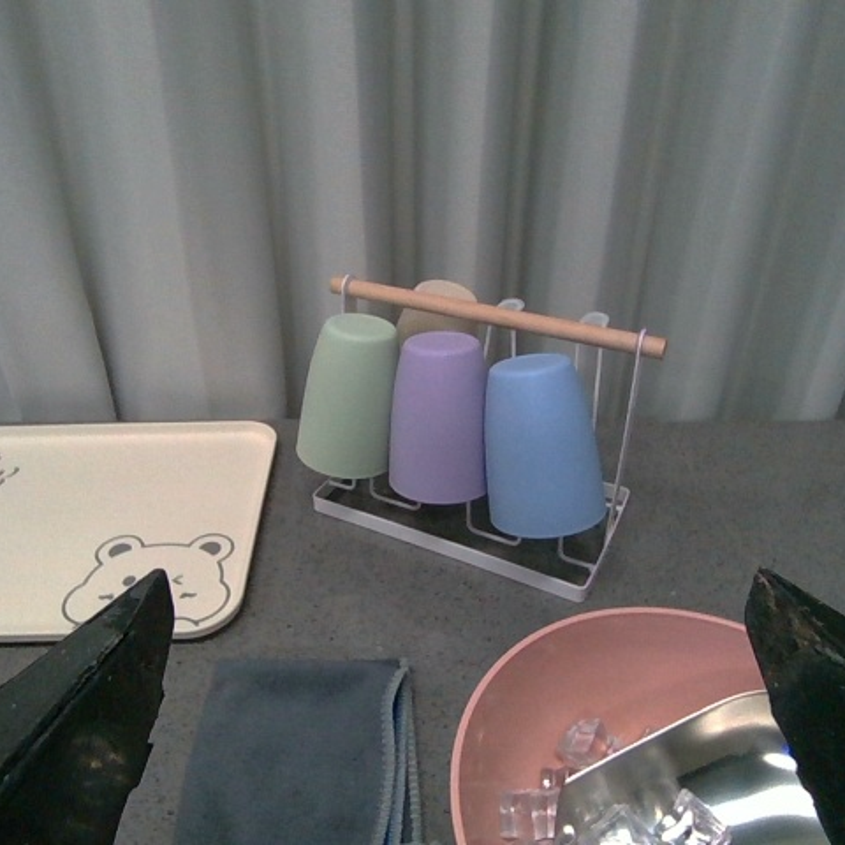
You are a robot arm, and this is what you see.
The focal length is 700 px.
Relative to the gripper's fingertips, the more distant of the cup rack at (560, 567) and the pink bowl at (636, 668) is the cup rack.
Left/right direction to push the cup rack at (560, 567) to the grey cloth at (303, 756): left.
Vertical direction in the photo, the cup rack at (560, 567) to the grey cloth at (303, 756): down.
